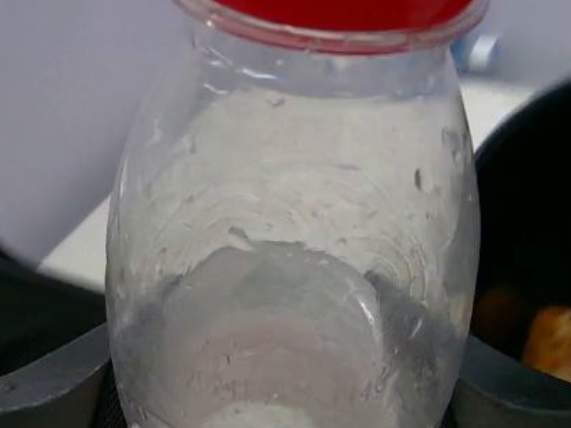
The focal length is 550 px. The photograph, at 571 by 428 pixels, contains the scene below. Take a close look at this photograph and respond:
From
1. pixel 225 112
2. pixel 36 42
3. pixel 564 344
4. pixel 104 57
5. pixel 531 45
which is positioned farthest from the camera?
pixel 104 57

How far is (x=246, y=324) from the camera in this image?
74mm

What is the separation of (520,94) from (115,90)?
1.773ft

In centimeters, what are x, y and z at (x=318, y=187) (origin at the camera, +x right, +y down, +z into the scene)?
(0.4, -0.3, 7.2)

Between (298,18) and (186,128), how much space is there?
0.86 inches

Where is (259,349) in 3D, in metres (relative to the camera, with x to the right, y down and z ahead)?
(-0.003, 0.018, 0.073)

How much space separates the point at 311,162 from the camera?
7.2 centimetres

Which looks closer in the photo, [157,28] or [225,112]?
[225,112]

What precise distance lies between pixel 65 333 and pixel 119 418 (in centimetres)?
19.8

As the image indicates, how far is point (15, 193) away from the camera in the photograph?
0.73 meters

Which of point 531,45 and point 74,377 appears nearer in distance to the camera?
point 74,377

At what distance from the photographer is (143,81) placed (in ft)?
2.65

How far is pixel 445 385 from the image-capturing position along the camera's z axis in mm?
81

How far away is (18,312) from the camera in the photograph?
0.840 ft

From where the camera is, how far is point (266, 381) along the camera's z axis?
7.4 cm

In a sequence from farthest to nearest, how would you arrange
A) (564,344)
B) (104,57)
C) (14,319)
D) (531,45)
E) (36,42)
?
(104,57) > (36,42) > (531,45) > (564,344) > (14,319)

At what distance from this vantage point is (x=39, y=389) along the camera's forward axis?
0.247 feet

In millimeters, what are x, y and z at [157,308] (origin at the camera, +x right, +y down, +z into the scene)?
(-18, 13, 78)

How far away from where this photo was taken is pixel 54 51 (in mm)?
705

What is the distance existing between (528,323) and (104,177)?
2.094ft
